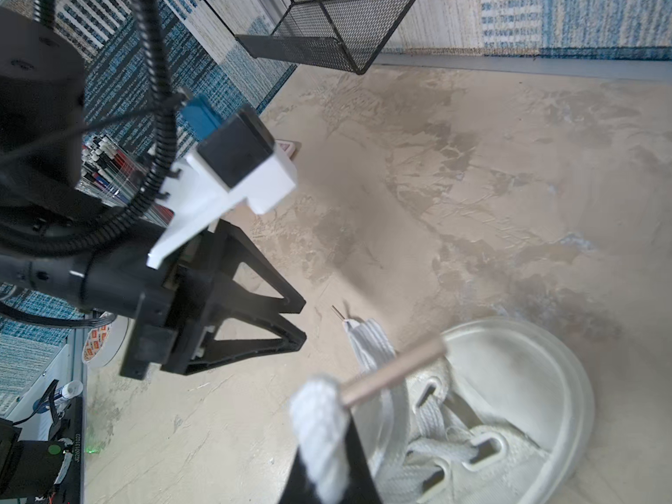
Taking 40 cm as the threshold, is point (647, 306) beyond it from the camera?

Nope.

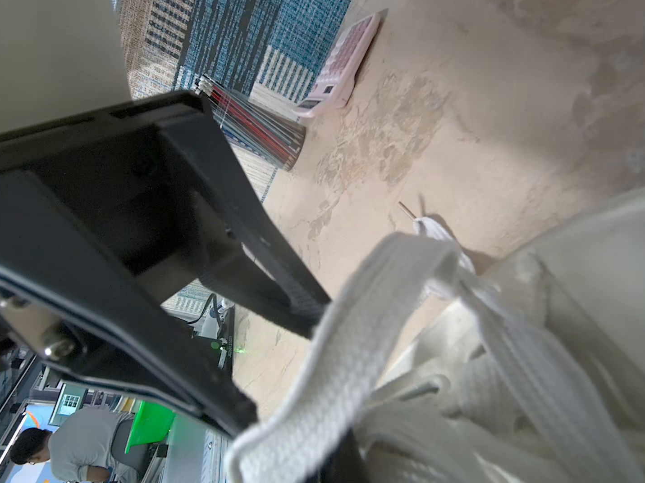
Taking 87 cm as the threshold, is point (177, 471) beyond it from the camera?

Nope.

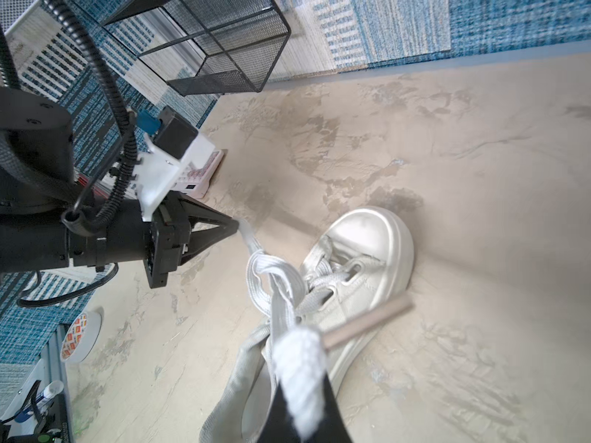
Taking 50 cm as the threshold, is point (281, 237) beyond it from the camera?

Nope.

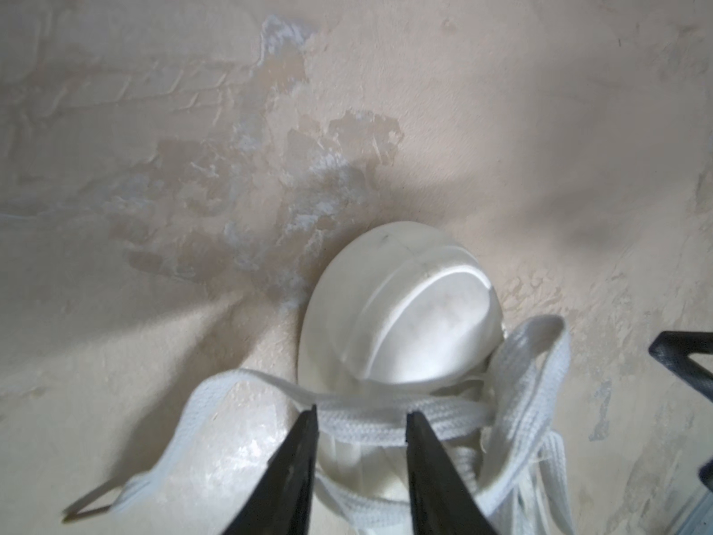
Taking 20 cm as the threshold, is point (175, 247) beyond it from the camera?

Nope.

